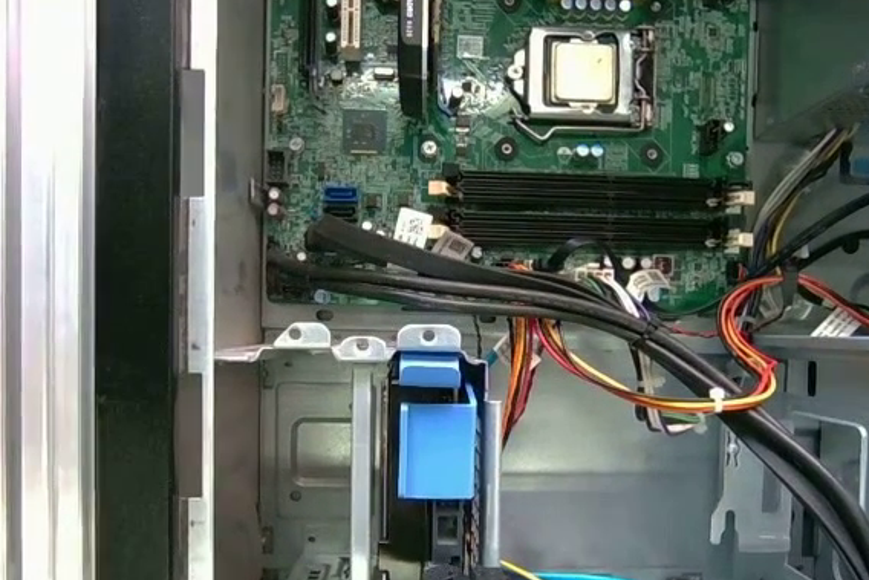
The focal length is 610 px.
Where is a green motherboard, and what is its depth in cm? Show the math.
Location: (338, 127)
Opposite edges: (266, 114), (747, 114)
Apparent size = 747 - 266 = 481 px
Physical size ≈ 24.7 cm
Distance from the camera = focal length · physical size / apparent size = 610 · 24.7 / 481 = 31.3 cm
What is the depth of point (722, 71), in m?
0.310
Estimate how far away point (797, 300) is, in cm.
32.3
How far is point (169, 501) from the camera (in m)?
0.148
